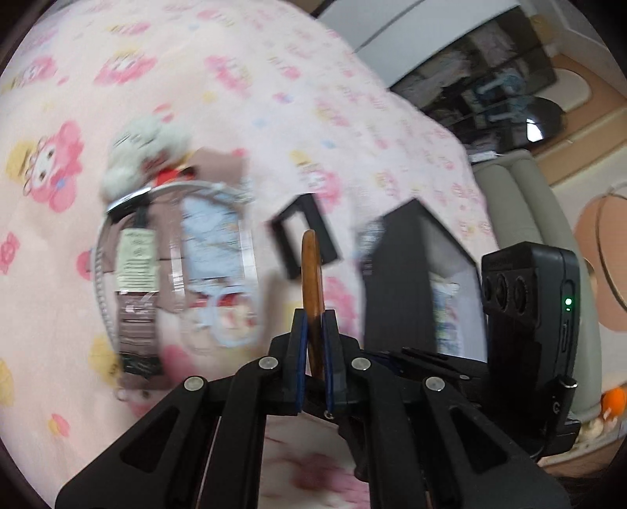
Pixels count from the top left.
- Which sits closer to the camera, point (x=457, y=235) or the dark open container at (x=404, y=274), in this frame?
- The dark open container at (x=404, y=274).
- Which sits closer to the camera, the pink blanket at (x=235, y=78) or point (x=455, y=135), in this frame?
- The pink blanket at (x=235, y=78).
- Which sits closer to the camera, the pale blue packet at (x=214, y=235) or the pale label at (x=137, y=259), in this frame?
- The pale label.
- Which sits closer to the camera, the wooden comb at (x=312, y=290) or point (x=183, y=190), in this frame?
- The wooden comb at (x=312, y=290).
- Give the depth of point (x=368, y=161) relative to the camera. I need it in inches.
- 18.2 inches.
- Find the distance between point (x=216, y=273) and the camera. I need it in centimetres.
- 19.5 centimetres.
